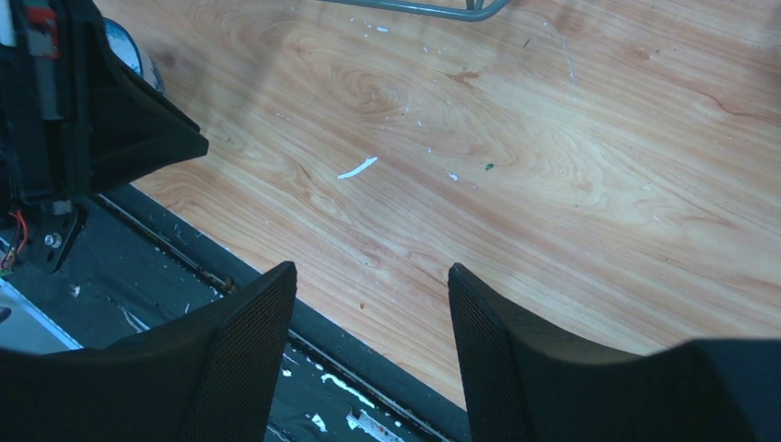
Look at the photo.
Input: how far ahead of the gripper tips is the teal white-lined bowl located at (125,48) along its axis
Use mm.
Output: 206 millimetres or so.
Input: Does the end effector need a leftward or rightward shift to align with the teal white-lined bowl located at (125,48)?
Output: Hmm, left.
